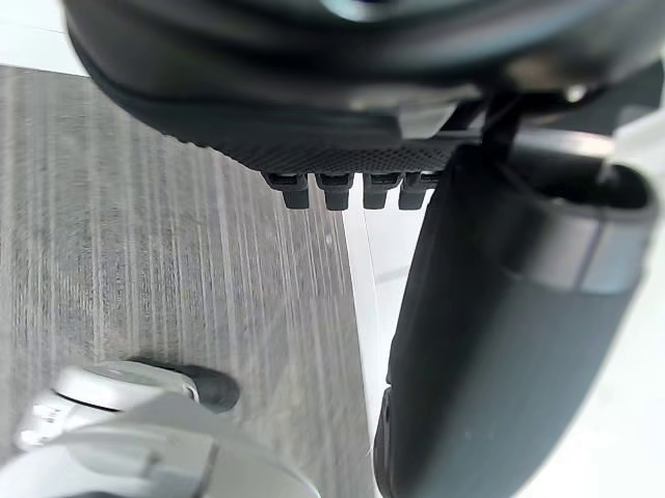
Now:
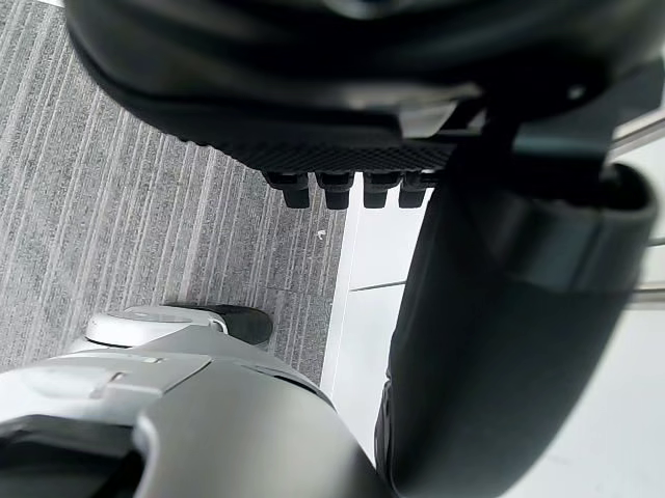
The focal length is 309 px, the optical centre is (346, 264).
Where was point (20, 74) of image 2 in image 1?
[1, 141]
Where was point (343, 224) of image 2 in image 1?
[345, 226]
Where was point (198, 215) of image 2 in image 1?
[225, 247]
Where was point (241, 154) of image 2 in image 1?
on the gripper
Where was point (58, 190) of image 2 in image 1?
[82, 253]
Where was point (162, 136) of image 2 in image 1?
[170, 181]
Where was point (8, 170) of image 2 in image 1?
[20, 244]
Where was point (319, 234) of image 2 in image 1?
[327, 241]
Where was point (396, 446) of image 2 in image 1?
on the gripper
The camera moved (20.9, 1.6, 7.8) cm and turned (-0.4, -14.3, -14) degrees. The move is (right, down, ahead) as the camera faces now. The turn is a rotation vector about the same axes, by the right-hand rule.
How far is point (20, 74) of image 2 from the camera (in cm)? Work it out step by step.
Same point in image 1: (1, 141)
Lens distortion: too large to triangulate
Depth ≈ 51.5 cm
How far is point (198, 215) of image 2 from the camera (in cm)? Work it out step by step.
Same point in image 1: (225, 247)
Lens distortion: small
Without the rotation = (225, 247) rotated by (0.4, 14.3, 14) degrees = (314, 228)
Parallax in x = 314 - 198 = 116 px
Pixels from centre = 314 - 346 = -32 px
Depth = (focal length · move right - pixels from centre · move ahead) / parallax = (309 · 20.9 - (-32) · 7.8) / 116 = (6458.1 - (-249.6)) / 116 = 6707.7 / 116 = 57.8 cm
